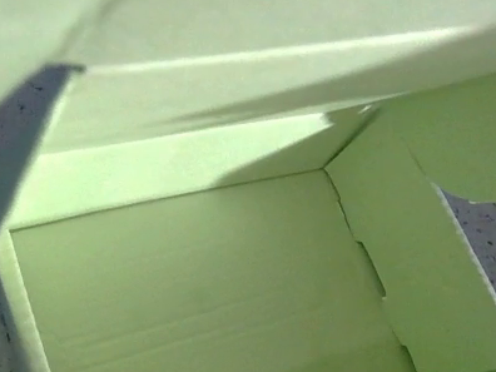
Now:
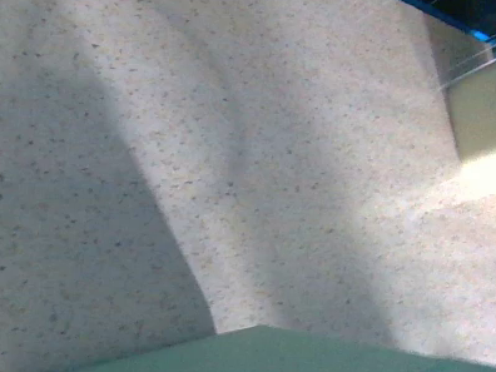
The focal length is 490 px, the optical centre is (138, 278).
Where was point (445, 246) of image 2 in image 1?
out of view
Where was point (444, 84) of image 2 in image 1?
out of view
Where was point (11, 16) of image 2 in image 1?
out of view
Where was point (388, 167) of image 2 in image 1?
out of view
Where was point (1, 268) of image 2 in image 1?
out of view
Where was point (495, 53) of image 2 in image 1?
out of view
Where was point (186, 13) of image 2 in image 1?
out of view
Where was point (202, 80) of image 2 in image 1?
out of view
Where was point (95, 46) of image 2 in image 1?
out of view
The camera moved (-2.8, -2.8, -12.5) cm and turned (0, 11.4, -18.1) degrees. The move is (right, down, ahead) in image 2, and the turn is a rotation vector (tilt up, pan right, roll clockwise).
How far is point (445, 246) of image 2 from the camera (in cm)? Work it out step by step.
Match in image 1: out of view, so can't triangulate
Depth by eye ≈ 49.7 cm
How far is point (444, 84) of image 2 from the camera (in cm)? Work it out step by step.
Match in image 1: out of view, so can't triangulate
Depth by eye ≈ 56.7 cm
